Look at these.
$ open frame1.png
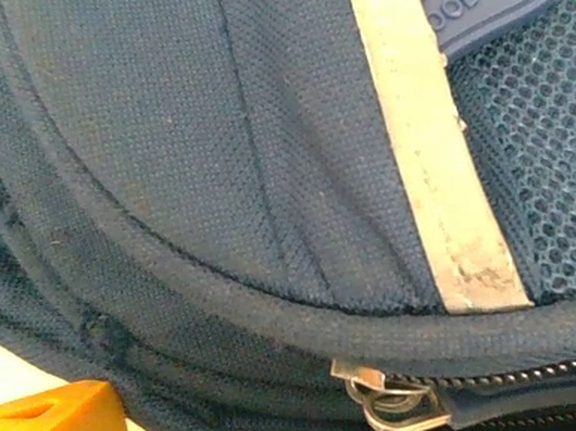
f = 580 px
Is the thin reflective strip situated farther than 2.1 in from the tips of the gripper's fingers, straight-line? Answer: No
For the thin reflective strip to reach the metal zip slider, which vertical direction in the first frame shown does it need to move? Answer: Down
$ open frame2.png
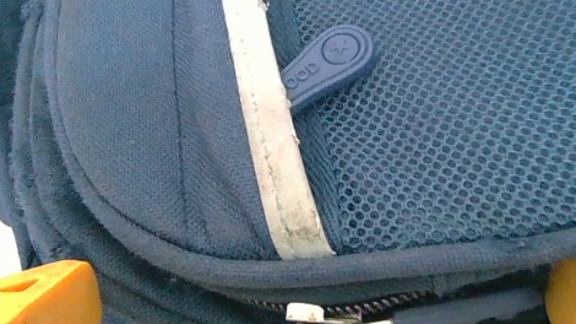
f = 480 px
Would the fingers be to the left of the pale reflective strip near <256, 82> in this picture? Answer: No
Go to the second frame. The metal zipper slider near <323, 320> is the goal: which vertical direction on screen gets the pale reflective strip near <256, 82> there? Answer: Down
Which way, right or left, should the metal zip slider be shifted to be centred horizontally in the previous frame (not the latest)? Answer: Left
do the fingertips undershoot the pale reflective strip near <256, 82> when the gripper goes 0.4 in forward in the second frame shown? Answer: Yes
